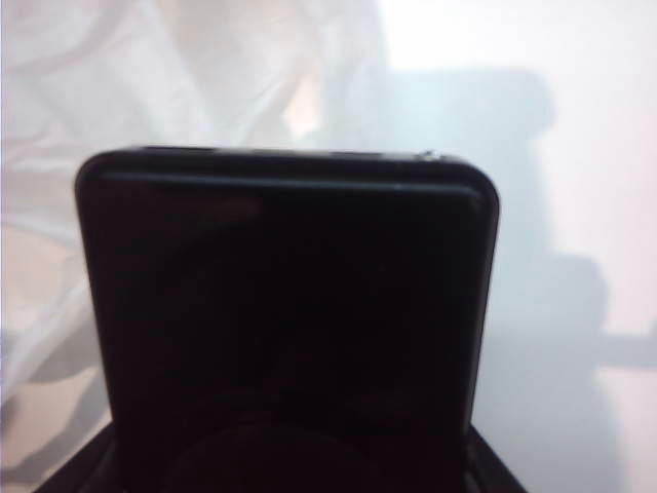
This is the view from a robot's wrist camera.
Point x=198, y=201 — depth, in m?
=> Close to 0.075 m.
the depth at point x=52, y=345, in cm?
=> Maybe 23.3 cm.
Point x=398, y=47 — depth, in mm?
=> Somewhere near 192 mm.
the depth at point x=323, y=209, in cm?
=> Close to 7.5 cm.
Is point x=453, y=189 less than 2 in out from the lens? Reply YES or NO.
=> NO.
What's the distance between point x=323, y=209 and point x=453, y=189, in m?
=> Approximately 0.021 m.
